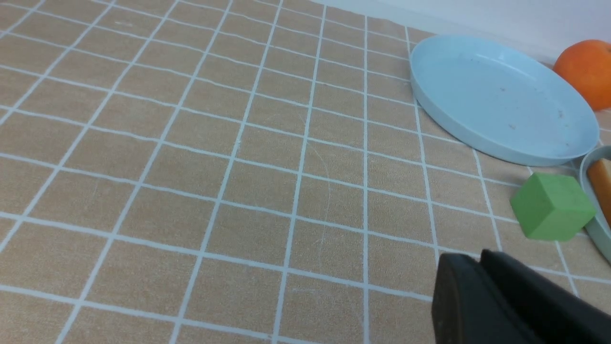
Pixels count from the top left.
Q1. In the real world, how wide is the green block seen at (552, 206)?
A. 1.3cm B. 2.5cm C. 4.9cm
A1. C

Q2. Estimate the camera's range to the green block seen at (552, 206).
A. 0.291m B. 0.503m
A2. A

